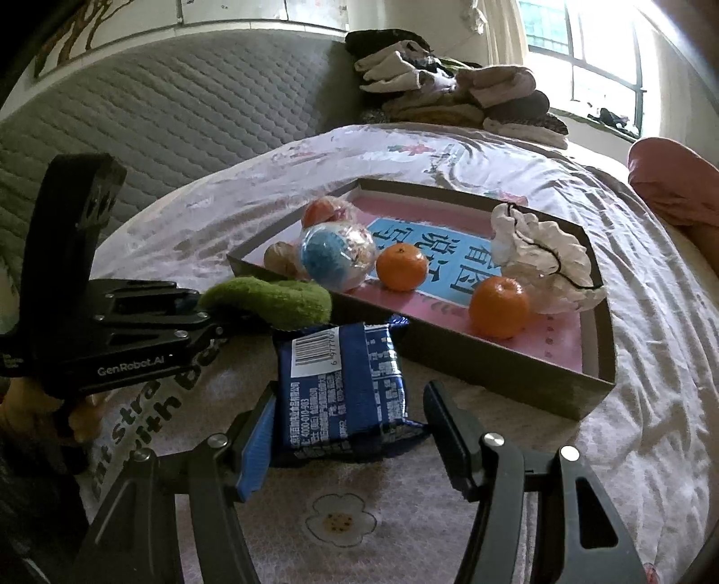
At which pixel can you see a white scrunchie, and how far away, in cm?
(544, 265), 15.6 cm

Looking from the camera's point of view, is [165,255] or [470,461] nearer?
[470,461]

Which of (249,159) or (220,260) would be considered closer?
(220,260)

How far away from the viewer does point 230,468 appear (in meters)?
0.07

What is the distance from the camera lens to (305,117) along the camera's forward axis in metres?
0.90

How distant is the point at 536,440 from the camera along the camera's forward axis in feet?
0.38

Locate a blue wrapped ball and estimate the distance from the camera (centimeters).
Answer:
(337, 256), 18.0 centimeters

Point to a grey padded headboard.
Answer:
(157, 112)

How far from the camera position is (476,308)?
161 millimetres

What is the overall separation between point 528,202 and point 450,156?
0.24 metres

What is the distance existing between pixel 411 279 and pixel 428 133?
728mm

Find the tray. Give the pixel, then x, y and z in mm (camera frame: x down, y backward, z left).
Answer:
[494, 373], at (32, -134, -75)

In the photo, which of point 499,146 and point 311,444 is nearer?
point 311,444

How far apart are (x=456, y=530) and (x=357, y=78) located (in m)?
1.60

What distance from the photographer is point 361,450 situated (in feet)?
0.31

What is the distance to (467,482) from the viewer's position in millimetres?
63

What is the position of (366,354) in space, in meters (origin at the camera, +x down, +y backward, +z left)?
(0.016, -0.107, -0.003)

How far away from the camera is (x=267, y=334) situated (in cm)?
18.9

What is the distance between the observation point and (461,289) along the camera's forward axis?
0.20 m

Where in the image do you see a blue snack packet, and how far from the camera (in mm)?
[342, 387], 101 mm

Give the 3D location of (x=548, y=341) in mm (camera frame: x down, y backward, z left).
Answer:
(18, -155, -130)

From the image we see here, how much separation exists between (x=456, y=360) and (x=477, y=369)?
1.3cm
